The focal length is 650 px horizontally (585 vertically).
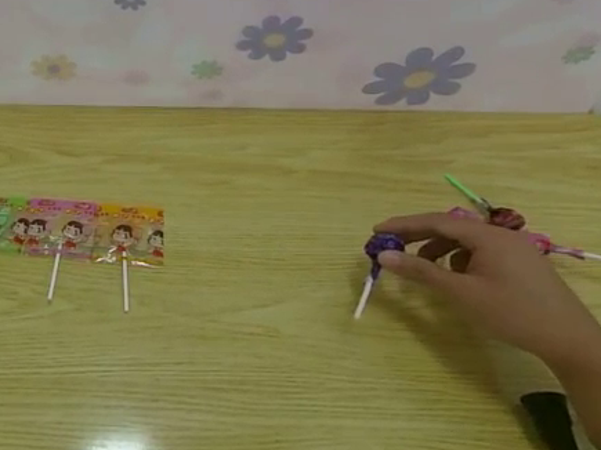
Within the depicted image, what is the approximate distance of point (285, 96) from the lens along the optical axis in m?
0.659

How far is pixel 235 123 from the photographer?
654 mm

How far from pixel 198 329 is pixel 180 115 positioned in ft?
0.806

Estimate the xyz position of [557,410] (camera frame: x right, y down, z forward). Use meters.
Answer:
(0.163, 0.134, 0.553)

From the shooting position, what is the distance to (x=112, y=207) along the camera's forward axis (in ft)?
1.824

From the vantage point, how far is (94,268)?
0.519 meters

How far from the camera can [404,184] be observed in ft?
2.182

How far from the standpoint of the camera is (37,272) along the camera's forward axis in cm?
50.2

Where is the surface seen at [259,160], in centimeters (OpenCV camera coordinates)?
(-3.5, -6.7, 63.6)

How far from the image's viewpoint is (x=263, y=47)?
581 millimetres

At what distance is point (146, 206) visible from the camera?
570mm

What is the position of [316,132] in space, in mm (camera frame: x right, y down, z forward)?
(17, -101, 675)

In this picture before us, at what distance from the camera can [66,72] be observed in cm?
56.2
